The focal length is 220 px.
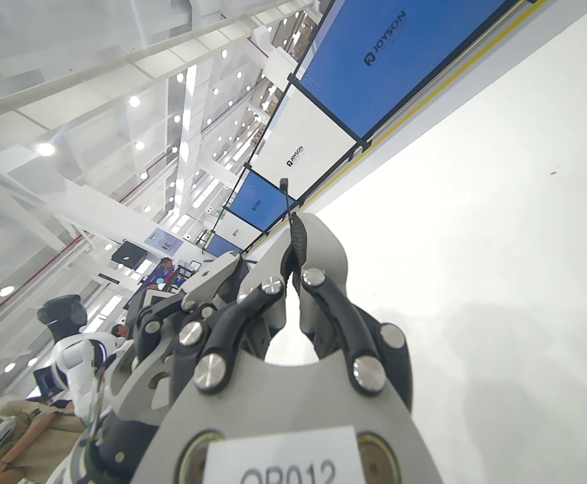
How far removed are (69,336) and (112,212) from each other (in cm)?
508.7

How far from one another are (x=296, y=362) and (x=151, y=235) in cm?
597.1

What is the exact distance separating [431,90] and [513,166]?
2066mm

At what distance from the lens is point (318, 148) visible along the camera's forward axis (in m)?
2.598

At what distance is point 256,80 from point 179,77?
2505 mm

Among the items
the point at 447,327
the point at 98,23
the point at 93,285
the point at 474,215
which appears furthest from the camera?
the point at 93,285

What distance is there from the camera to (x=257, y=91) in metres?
7.122

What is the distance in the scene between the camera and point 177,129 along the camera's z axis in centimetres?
701.8

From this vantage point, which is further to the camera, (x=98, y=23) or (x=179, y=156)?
(x=179, y=156)

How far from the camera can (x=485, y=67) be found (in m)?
1.297

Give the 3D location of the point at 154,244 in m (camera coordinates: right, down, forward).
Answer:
(-3.506, 0.345, 5.014)

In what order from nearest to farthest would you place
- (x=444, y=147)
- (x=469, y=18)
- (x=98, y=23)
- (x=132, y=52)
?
1. (x=444, y=147)
2. (x=469, y=18)
3. (x=98, y=23)
4. (x=132, y=52)

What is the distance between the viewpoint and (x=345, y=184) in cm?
224.2

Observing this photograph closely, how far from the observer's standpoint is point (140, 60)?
16.872 feet

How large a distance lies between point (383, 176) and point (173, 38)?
8.049 metres

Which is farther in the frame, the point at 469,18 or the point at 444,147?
the point at 469,18

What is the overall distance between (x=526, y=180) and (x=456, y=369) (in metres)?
0.181

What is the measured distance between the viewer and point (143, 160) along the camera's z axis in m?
6.770

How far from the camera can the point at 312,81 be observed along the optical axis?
2058 mm

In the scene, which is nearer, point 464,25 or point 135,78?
point 464,25

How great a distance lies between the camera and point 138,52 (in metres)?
5.041

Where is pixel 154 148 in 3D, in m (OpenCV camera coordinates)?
(-4.747, -2.746, 6.789)

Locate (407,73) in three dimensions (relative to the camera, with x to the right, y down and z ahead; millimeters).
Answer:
(954, -1357, 1777)
